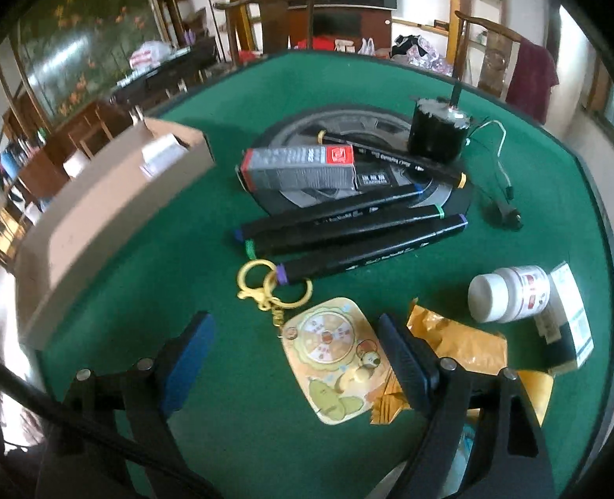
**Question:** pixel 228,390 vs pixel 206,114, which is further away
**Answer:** That would be pixel 206,114.

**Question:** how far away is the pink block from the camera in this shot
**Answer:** I can't find the pink block in this picture.

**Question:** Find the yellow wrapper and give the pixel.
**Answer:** 468,343

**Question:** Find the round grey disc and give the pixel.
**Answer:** 308,123

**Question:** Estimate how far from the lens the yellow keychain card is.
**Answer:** Its depth is about 4.5 in.

